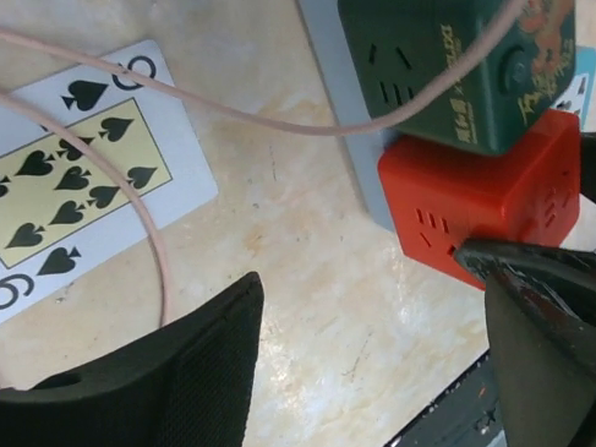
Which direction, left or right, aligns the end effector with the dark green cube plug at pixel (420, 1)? Right.
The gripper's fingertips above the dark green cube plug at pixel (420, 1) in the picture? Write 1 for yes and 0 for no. 0.
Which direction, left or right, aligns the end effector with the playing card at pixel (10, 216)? Left.
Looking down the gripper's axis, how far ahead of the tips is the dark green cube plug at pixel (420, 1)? 66 mm.
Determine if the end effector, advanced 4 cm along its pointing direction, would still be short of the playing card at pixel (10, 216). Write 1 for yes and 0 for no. 0
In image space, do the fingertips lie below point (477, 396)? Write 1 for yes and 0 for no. 0.
